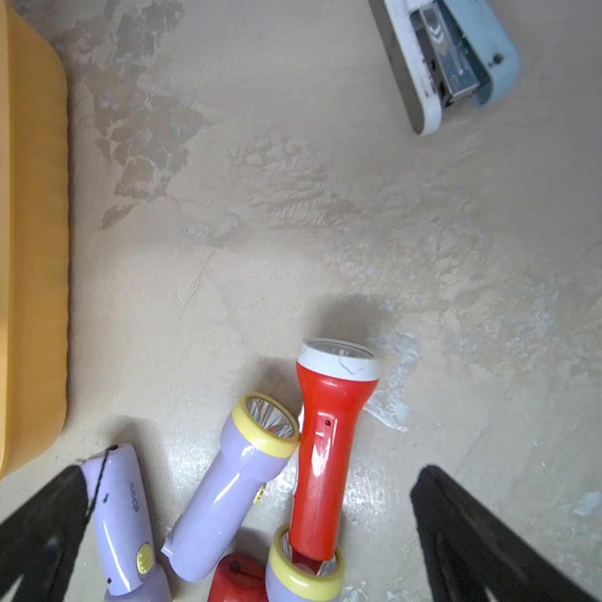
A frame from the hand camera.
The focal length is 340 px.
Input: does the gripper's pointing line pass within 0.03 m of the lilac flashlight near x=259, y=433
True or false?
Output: False.
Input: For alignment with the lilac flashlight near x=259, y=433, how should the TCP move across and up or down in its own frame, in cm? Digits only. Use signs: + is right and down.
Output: [0.3, 6.7]
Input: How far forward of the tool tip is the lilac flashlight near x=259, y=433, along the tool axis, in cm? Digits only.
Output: 8.2
